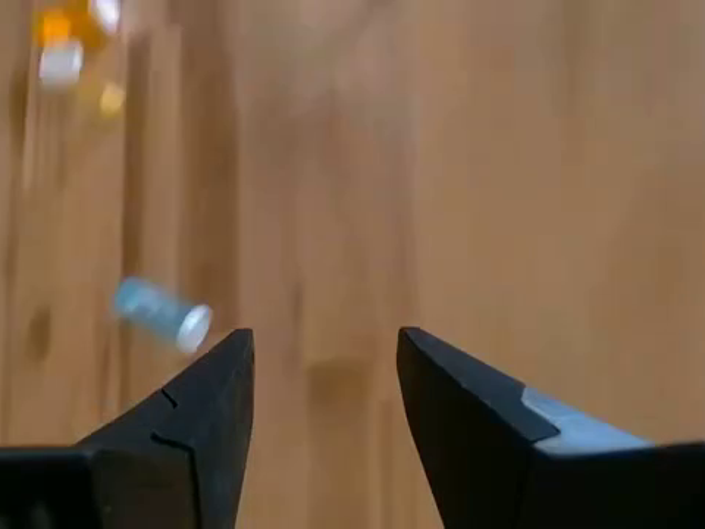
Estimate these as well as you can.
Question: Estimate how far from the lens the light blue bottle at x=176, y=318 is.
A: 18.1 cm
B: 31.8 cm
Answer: B

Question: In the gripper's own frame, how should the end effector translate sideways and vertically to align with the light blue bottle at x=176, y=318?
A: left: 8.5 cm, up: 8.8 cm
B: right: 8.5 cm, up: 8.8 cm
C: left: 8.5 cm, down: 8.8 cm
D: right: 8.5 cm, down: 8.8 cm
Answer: C

